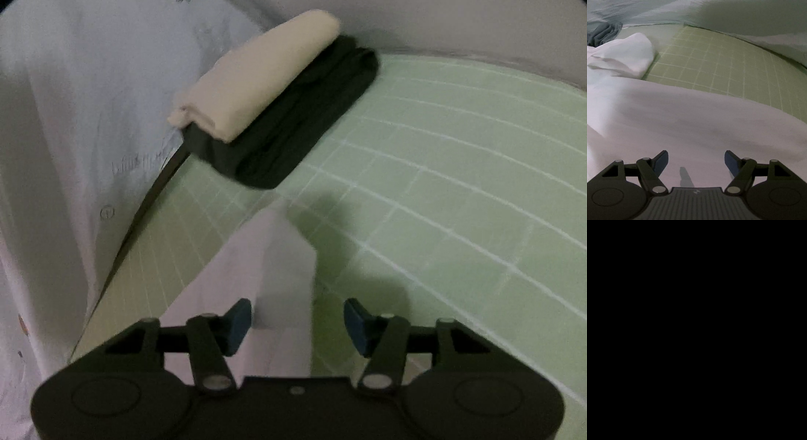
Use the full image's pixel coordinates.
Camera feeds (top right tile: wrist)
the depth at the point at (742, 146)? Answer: 222 millimetres
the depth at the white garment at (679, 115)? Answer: 240 millimetres
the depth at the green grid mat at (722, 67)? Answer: 313 millimetres
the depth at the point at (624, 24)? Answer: 434 millimetres
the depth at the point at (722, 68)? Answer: 312 millimetres
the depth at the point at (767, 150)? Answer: 220 millimetres
